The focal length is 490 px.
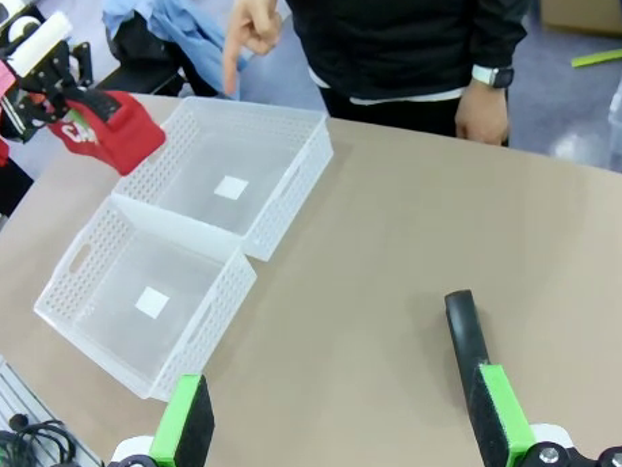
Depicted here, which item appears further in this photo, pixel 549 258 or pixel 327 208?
pixel 327 208

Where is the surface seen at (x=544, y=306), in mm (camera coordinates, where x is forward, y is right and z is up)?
(477, 246, -76)

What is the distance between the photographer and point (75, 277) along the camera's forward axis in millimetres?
693

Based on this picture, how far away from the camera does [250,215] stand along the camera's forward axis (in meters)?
0.696

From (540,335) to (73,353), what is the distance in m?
0.639

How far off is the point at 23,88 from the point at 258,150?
37.9cm

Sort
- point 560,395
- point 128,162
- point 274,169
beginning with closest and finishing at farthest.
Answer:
1. point 560,395
2. point 128,162
3. point 274,169

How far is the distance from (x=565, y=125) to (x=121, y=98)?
169.0 centimetres

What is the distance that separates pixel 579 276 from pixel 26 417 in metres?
0.961

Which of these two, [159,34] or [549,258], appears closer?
[549,258]

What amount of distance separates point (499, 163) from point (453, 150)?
6.7 centimetres

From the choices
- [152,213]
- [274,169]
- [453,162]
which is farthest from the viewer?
[274,169]

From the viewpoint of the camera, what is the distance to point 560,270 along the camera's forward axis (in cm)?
49.1

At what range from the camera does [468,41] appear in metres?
0.693

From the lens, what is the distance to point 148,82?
211.9 centimetres

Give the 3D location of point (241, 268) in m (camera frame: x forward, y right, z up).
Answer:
(0.588, -0.083, -0.041)

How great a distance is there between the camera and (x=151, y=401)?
585 mm

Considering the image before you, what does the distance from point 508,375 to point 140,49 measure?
233.9cm

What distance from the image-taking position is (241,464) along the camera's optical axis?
1.633 ft

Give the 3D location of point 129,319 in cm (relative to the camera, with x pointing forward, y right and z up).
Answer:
(66.6, -26.1, -12.2)

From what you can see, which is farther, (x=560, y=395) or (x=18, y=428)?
(x=18, y=428)

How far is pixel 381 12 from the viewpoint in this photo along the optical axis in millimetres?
650

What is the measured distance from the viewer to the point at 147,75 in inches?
85.28
